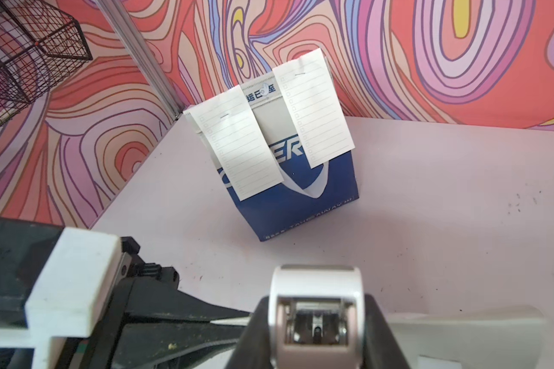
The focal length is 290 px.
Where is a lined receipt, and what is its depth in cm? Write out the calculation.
Location: (303, 77)
Endpoints: (296, 59), (335, 156)
Span in the image = √((335 − 296)² + (156 − 59)²) = 105 px
Physical span ≈ 13.9 cm
Distance from the camera = focal length × physical span / span in the image = 290 × 13.9 / 105 = 38.4 cm
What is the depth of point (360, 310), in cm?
7.4
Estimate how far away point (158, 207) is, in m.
0.625
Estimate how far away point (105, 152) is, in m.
0.693
